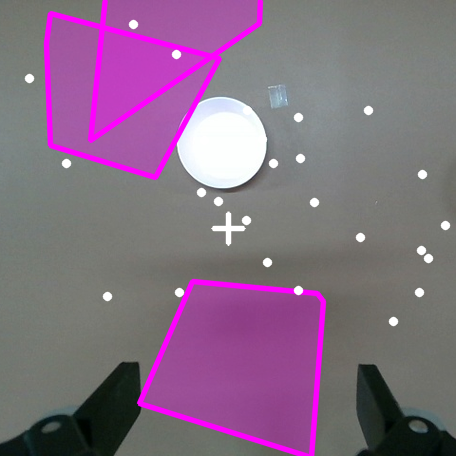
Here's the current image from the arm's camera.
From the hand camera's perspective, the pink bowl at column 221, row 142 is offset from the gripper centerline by 15.7 centimetres up.
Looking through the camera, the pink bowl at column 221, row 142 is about 52.3 centimetres away.
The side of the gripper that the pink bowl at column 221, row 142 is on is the left.
